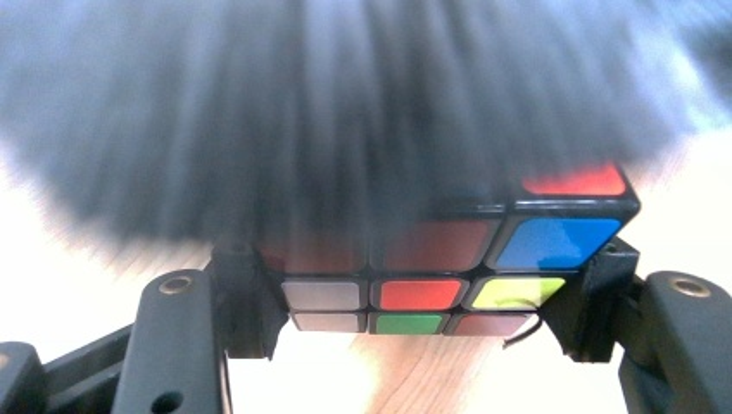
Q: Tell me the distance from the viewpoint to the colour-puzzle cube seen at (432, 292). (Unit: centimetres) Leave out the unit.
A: 8.5
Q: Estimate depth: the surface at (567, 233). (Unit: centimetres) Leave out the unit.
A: 6.9
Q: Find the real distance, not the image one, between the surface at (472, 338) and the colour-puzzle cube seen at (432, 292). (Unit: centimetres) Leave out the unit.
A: 6.2
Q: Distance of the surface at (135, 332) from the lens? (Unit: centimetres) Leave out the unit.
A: 5.9
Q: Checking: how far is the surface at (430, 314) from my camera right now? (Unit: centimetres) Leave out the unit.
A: 9.3
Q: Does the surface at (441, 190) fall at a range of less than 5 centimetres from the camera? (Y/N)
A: N
